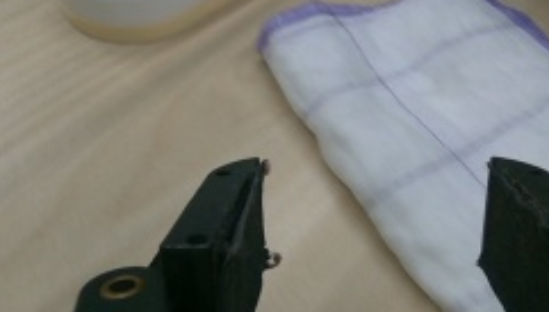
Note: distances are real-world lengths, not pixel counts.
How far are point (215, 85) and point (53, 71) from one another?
0.07 meters

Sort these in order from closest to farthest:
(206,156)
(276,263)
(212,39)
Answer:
(276,263) < (206,156) < (212,39)

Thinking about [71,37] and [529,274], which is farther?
[71,37]

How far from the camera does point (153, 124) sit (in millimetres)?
197

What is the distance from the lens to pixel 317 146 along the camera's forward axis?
191mm

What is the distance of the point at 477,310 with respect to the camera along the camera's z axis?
0.493ft

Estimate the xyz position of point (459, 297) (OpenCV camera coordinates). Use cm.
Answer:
(6.0, 4.6, 15.3)

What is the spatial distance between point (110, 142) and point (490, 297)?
0.14 m

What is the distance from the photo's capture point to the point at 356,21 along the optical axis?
0.23 meters

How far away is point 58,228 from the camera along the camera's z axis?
0.17 metres

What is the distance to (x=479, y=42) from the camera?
22.6cm

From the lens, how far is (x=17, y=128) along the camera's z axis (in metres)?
0.20

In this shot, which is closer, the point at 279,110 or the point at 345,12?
the point at 279,110

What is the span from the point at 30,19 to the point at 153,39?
5.6cm

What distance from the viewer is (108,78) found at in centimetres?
21.1

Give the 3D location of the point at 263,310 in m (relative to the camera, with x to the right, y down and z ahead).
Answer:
(-0.003, 0.048, 0.153)

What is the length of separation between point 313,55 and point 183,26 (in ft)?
0.20

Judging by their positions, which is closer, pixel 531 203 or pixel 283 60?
pixel 531 203

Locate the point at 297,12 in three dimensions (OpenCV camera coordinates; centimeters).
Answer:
(1.1, -6.3, 21.9)

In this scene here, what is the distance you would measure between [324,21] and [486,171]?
0.311ft

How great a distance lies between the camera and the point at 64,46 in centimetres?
22.2

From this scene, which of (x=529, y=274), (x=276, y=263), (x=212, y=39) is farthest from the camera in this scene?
(x=212, y=39)

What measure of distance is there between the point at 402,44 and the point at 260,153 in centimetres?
8.9
